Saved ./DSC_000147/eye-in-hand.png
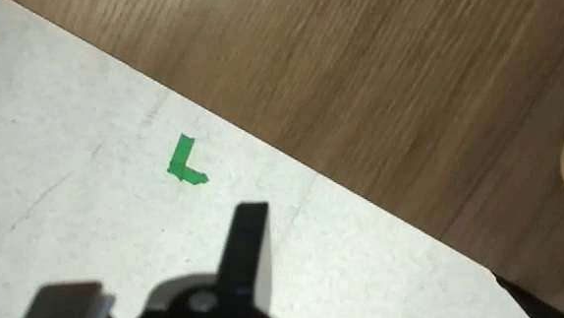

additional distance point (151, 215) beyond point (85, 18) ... 82.8 cm
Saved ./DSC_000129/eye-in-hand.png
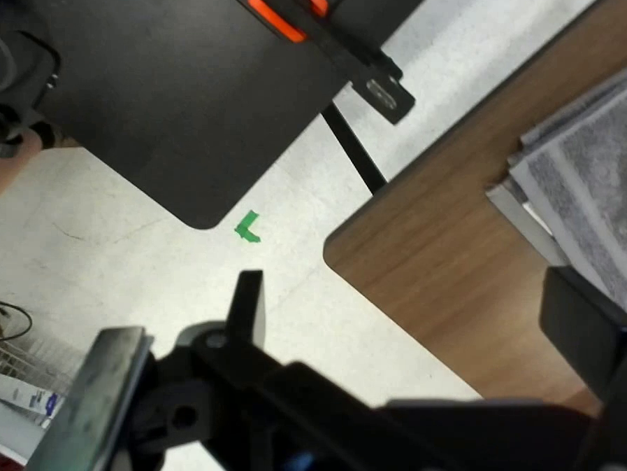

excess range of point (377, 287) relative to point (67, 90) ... 14.0 cm
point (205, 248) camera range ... 124.6 cm
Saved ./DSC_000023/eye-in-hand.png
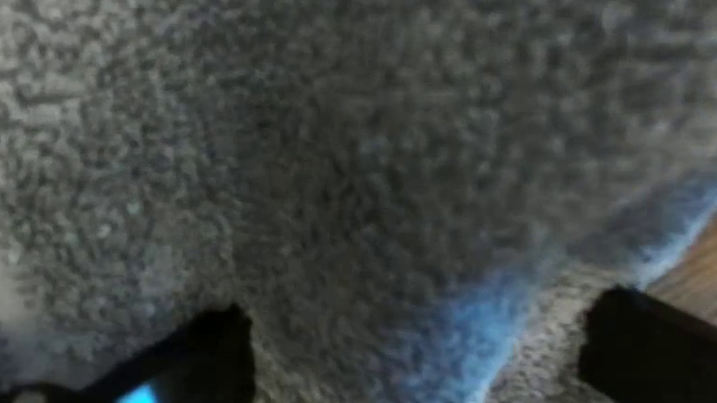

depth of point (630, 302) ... 14.6 cm
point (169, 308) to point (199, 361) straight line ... 1.2 cm
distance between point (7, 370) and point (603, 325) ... 11.8 cm
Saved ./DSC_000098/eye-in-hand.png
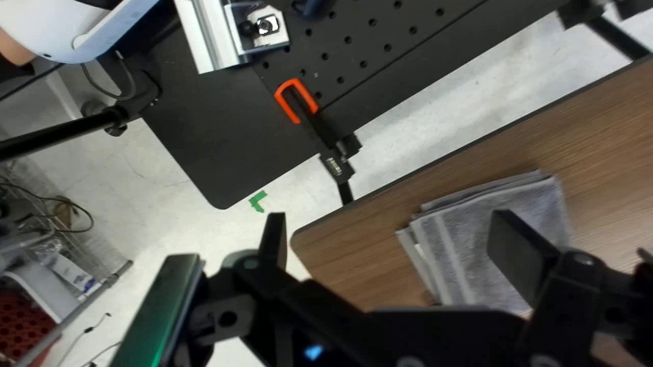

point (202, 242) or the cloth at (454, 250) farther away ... point (202, 242)
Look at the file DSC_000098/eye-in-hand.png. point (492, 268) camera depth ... 46.0 cm
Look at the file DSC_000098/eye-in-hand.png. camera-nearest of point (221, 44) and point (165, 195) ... point (221, 44)
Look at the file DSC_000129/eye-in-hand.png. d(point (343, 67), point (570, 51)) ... 19.6 cm
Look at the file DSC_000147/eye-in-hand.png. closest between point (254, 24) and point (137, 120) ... point (254, 24)
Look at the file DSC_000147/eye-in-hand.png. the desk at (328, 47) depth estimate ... 35.4 cm
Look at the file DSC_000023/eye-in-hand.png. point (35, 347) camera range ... 12.5 cm
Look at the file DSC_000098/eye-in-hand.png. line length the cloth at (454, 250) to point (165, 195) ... 112.5 cm
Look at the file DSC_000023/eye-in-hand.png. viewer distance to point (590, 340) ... 15.8 cm
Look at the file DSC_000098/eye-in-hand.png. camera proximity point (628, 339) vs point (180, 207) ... point (628, 339)
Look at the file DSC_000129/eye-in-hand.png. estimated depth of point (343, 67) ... 25.1 cm
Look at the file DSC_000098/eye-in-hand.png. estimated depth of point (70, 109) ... 122.6 cm
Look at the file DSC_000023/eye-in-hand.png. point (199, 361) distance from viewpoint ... 11.7 cm
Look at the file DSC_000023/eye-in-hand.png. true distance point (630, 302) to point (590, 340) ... 1.7 cm
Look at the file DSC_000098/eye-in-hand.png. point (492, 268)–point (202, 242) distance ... 113.2 cm
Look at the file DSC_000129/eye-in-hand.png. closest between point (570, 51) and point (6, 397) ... point (570, 51)
